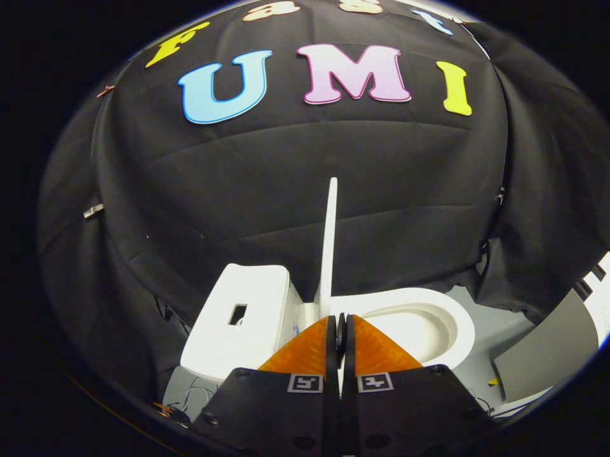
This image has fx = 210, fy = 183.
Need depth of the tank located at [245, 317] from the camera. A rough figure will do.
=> Close to 378 mm.
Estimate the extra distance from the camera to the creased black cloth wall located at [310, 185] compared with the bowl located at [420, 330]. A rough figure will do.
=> About 184 mm.
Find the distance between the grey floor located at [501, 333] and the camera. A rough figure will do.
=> Roughly 558 mm from the viewpoint.
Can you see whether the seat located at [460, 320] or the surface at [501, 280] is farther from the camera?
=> The surface at [501, 280], it's more distant.
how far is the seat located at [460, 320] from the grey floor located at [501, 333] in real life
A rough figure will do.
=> Close to 677 mm.
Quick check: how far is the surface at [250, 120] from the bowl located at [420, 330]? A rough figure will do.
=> roughly 899 mm
